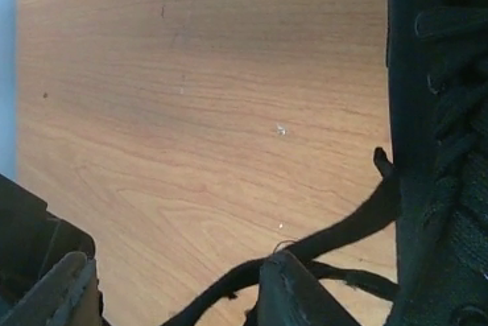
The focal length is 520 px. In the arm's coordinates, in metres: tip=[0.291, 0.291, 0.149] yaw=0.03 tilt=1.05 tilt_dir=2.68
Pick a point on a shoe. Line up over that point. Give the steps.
Shoe: pixel (486, 188)
Where the gripper would land: (428, 217)
Error right in the picture ~ 0.012 m
Error up in the picture ~ 0.010 m
Picture right, in the arm's axes = (cos(yaw), sin(yaw)) = (cos(0.03), sin(0.03)) = (1.000, 0.030)
Picture up, in the arm's axes = (-sin(yaw), cos(yaw)) = (-0.030, 1.000)
Move = error right * picture right + error up * picture up = 0.012 * (1.000, 0.030) + 0.010 * (-0.030, 1.000) = (0.012, 0.010) m
New position = tip + move = (0.291, 0.291) + (0.012, 0.010) = (0.303, 0.301) m
Distance to move = sqrt(0.012**2 + 0.010**2) = 0.016 m
Lined up to begin with (within 0.02 m)? 0.016 < 0.02, so yes
